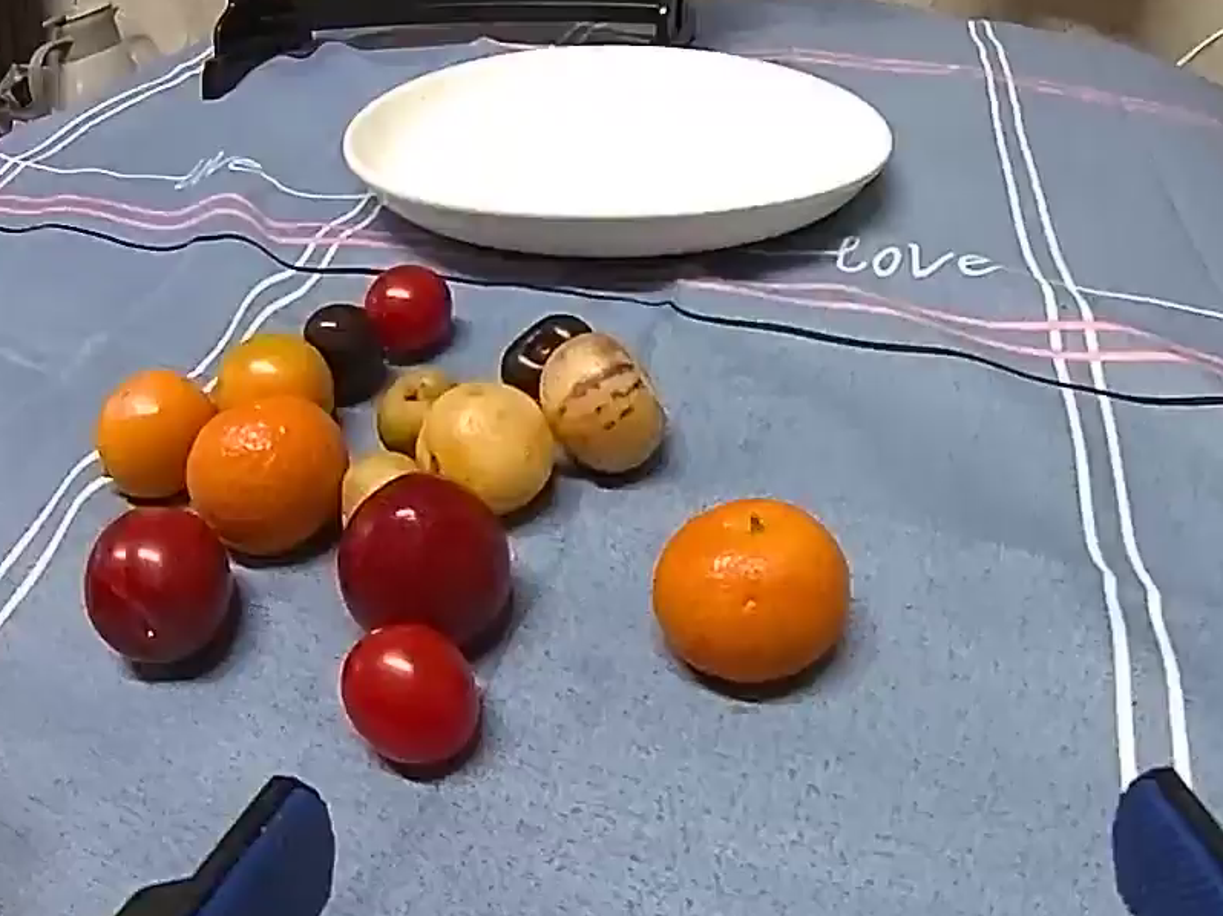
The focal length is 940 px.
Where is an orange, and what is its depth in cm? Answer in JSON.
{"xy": [751, 587], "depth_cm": 20.0}
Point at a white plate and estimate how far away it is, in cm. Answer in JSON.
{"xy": [572, 152], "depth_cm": 44.5}
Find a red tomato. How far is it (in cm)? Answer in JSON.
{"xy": [411, 699], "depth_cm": 18.2}
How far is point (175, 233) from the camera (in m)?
0.383
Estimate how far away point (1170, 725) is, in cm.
20.2
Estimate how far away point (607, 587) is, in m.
0.236
